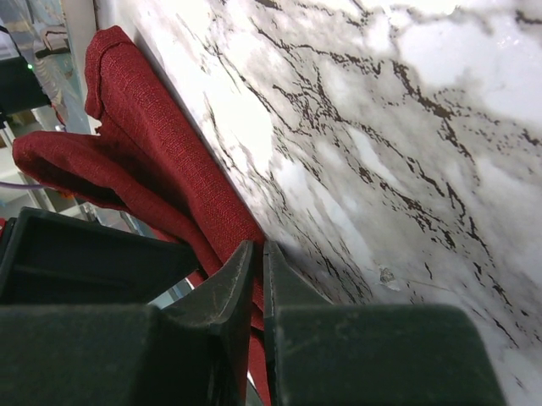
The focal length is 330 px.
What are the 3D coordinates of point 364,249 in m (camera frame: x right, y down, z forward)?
(0.028, 0.014, 0.103)

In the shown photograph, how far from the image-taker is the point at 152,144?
0.165 meters

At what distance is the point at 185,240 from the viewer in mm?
177

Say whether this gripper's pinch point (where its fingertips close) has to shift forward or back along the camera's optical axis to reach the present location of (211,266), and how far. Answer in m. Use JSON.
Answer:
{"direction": "forward", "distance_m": 0.028}

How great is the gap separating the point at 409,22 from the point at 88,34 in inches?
7.74

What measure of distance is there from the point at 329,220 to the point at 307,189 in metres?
0.013

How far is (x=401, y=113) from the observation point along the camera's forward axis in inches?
2.85

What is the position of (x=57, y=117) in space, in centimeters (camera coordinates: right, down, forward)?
(-33.9, -13.8, 51.6)

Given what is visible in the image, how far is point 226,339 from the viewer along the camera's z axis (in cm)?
7.1

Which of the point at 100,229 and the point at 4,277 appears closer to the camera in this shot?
the point at 4,277

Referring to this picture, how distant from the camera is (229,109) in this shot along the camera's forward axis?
0.126 meters

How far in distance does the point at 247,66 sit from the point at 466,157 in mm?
71

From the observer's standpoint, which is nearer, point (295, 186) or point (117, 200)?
point (295, 186)

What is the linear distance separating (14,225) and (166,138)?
2.74 inches

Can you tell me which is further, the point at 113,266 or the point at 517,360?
the point at 113,266

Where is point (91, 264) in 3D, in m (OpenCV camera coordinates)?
(-0.081, 0.027, 0.147)

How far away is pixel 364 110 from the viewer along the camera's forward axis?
79 millimetres

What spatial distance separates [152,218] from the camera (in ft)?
0.576

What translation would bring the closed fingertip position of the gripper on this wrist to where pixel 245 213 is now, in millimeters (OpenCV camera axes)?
(-7, -16, 3)

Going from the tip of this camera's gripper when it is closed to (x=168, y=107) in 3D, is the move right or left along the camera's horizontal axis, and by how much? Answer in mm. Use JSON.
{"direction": "left", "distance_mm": 42}

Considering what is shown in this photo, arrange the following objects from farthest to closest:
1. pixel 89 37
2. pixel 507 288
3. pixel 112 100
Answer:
1. pixel 89 37
2. pixel 112 100
3. pixel 507 288

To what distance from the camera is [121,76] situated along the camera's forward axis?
15.4cm

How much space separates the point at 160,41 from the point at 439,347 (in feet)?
0.511

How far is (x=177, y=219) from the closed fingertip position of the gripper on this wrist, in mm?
52

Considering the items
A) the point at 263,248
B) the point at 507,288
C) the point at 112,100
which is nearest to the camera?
the point at 507,288

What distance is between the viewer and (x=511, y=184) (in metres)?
0.062

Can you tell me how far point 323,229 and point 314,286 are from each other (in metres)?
0.034
